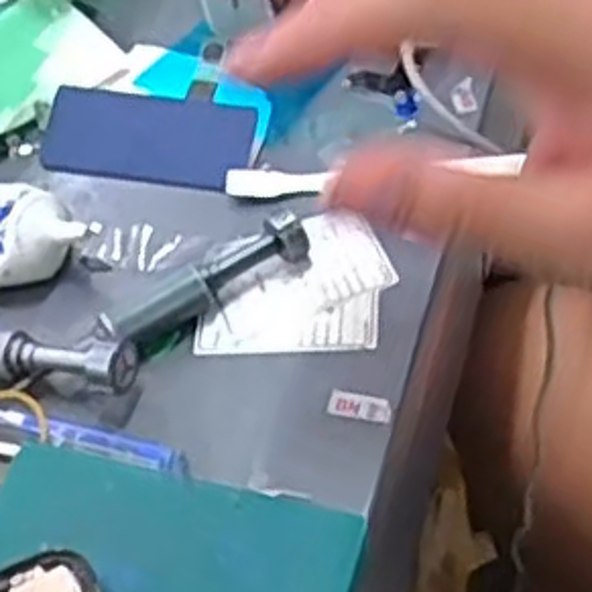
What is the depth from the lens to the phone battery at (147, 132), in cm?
43.1
